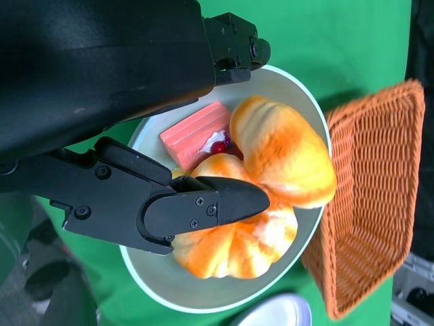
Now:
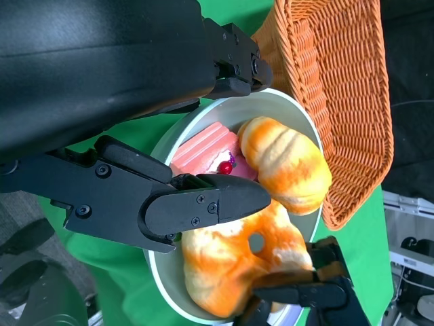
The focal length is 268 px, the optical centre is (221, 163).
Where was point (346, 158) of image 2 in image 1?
[362, 241]
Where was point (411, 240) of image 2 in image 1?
[421, 292]
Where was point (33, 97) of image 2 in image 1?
on the gripper
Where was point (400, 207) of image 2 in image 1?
[413, 267]
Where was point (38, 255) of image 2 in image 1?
[63, 253]
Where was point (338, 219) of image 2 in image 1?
[340, 309]
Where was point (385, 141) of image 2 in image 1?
[404, 237]
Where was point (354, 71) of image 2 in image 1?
[386, 167]
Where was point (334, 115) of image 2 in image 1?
[358, 199]
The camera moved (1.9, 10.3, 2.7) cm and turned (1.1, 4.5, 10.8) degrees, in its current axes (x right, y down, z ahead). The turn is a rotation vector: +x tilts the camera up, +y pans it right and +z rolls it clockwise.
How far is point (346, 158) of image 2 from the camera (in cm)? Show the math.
Same point in image 1: (362, 241)
Lens distortion: small
Without the rotation = (362, 241) rotated by (-1.1, -4.5, -10.8) degrees = (349, 218)
Shift in y = 218 - 158 = 60 px
Pixels from centre = 218 - 163 = 55 px
Depth = (focal length * move down - pixels from centre * move ahead) / shift = (268 * 10.3 - 55 * 2.7) / 60 = (2760.4 - 148.5) / 60 = 2611.9 / 60 = 43.5 cm
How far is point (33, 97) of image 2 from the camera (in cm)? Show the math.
Same point in image 1: it moves with the camera, so can't triangulate
Estimated depth ≈ 6.0 cm
